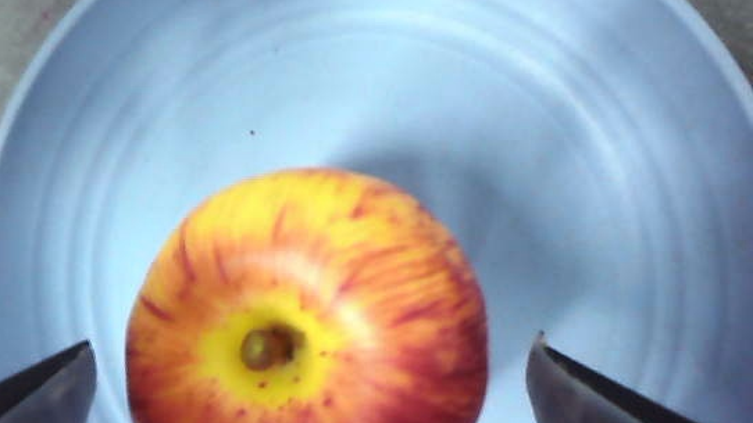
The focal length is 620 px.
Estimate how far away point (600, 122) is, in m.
0.151
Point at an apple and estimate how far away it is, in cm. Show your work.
Location: (306, 333)
Endpoints: (127, 380), (485, 326)
Size in pixels = √((485 - 127)² + (380 - 326)²) = 362 px
Real size ≈ 6.8 cm
Depth = focal length · real size / size in pixels = 620 · 6.8 / 362 = 11.6 cm
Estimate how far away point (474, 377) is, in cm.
11.0
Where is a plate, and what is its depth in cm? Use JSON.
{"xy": [482, 58], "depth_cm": 15.5}
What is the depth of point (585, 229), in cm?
15.4
